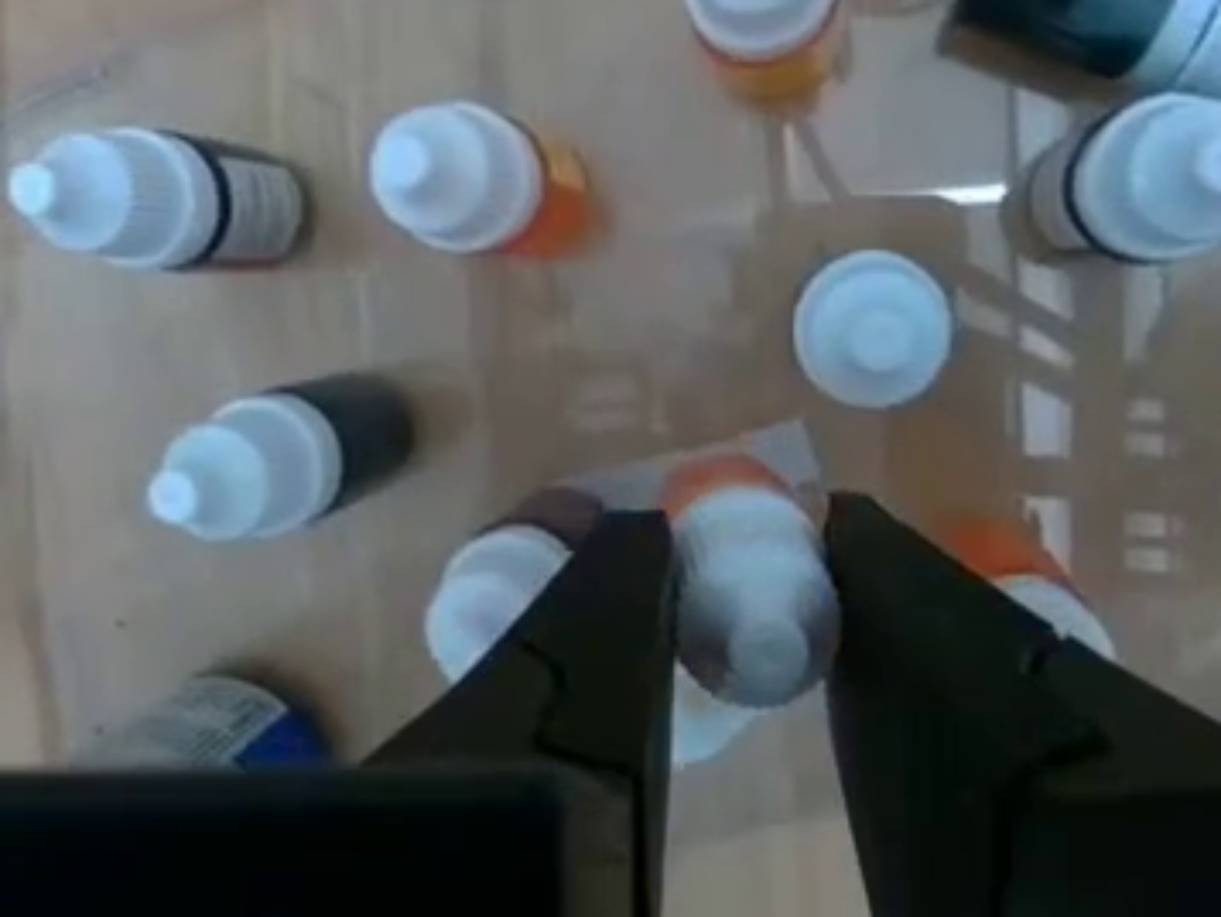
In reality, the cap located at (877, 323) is 17mm wide.
